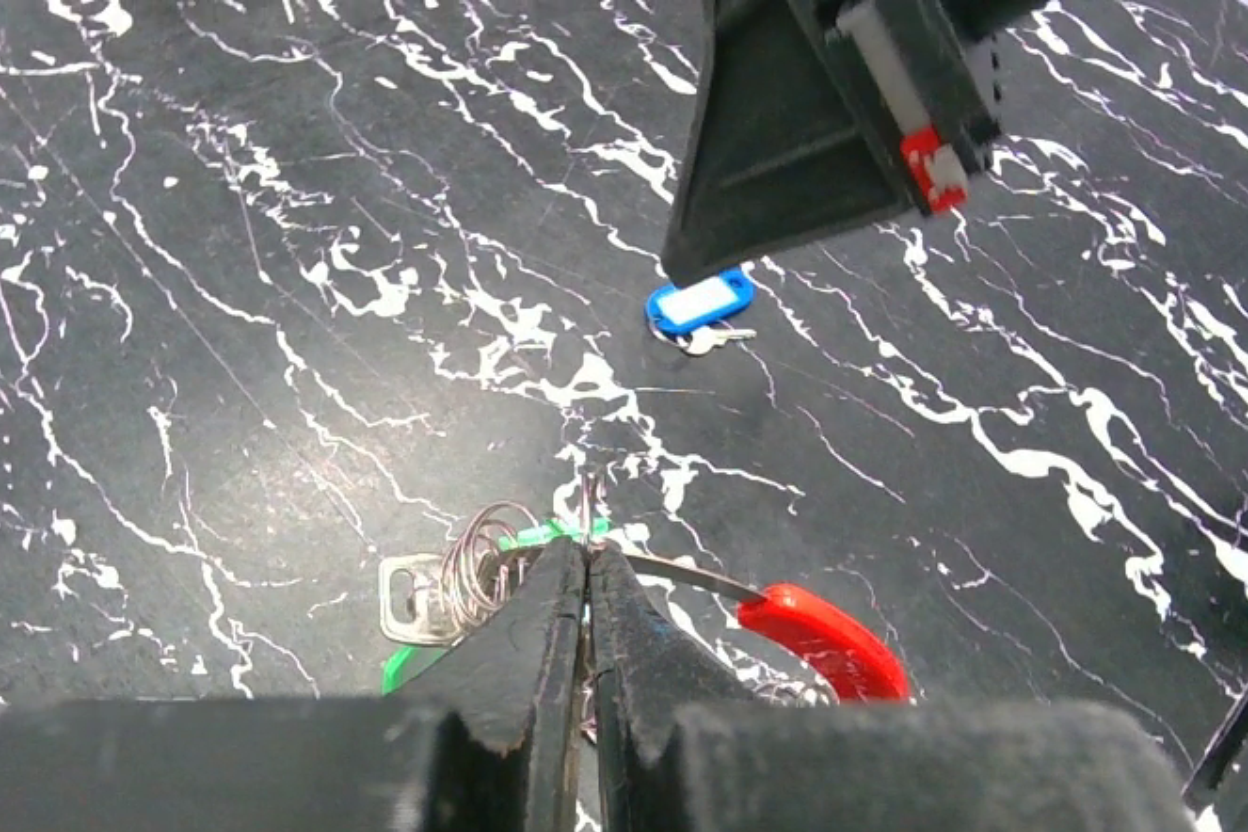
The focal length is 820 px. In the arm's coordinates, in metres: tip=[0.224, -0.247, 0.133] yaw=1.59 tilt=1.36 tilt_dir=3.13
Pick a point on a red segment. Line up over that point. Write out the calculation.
Red segment: at (787, 616)
Going straight down, the gripper lands at: (535, 692)
Error right in the picture ~ 0.042 m
Error up in the picture ~ -0.006 m (as if seen from straight overhead; perspective puts the point's pixel above the landing spot)
Picture right, in the arm's axes = (cos(yaw), sin(yaw)) = (cos(1.59), sin(1.59)) = (-0.019, 1.000)
Picture up, in the arm's axes = (-sin(yaw), cos(yaw)) = (-1.000, -0.019)
Move = error right * picture right + error up * picture up = 0.042 * (-0.019, 1.000) + (-0.006) * (-1.000, -0.019) = (0.005, 0.042) m
Target = tip + move = (0.224, -0.247) + (0.005, 0.042) = (0.229, -0.205) m
Length of the move = sqrt(0.005**2 + 0.042**2) = 0.042 m
Already lined up (within 0.02 m)? 0.042 >= 0.02, so no
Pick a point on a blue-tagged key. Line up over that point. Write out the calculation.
Blue-tagged key: at (682, 309)
Going straight down, the gripper lands at: (535, 692)
Error right in the picture ~ 0.052 m
Error up in the picture ~ 0.147 m
Picture right, in the arm's axes = (cos(yaw), sin(yaw)) = (cos(1.59), sin(1.59)) = (-0.019, 1.000)
Picture up, in the arm's axes = (-sin(yaw), cos(yaw)) = (-1.000, -0.019)
Move = error right * picture right + error up * picture up = 0.052 * (-0.019, 1.000) + 0.147 * (-1.000, -0.019) = (-0.148, 0.049) m
Target = tip + move = (0.224, -0.247) + (-0.148, 0.049) = (0.076, -0.198) m
Length of the move = sqrt((-0.148)**2 + 0.049**2) = 0.156 m
Already lined up (within 0.02 m)? 0.156 >= 0.02, so no
